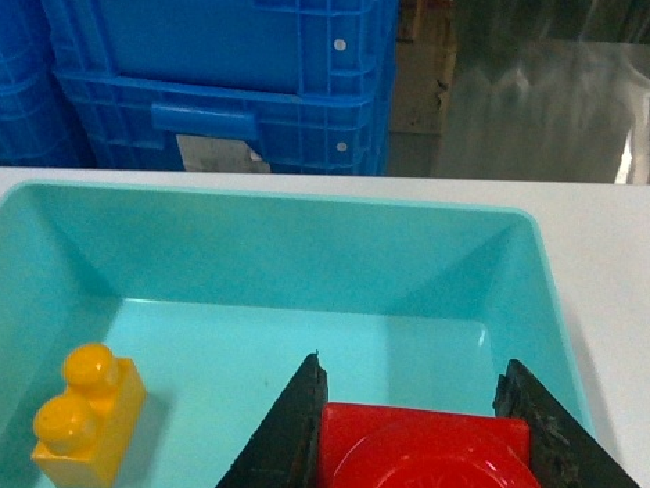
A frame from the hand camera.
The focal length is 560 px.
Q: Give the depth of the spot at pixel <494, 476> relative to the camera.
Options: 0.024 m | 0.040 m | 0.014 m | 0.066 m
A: 0.066 m
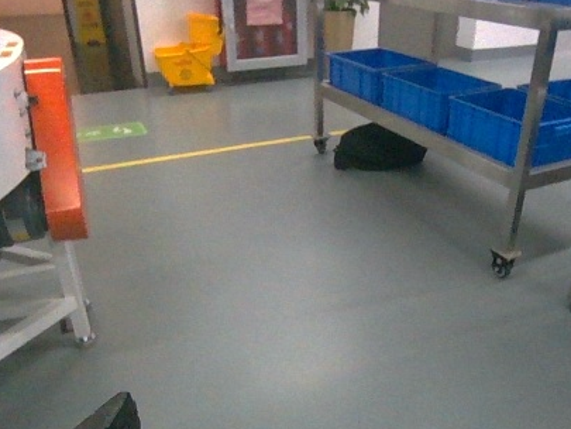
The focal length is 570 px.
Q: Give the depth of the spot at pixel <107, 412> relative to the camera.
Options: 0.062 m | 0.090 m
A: 0.090 m
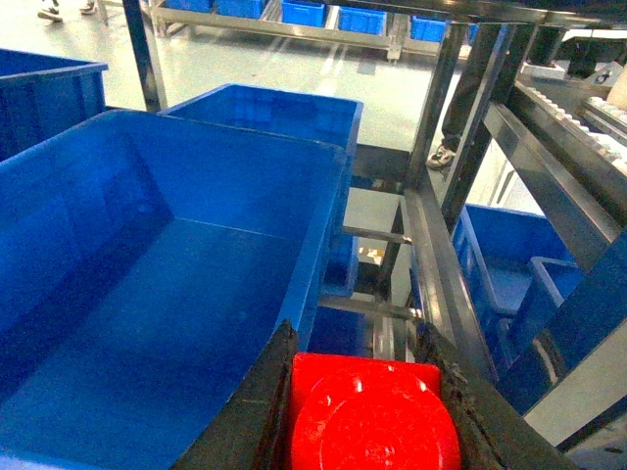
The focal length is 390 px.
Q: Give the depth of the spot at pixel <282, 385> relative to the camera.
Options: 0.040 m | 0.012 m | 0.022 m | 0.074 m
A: 0.074 m
